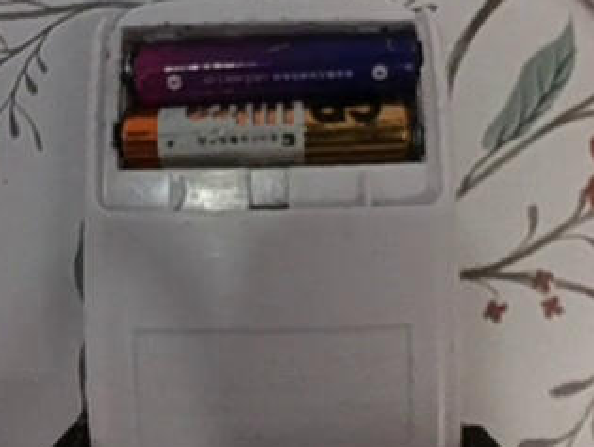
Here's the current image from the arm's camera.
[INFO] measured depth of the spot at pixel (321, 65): 91 mm
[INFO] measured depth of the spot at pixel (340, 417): 86 mm
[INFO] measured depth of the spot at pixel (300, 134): 91 mm
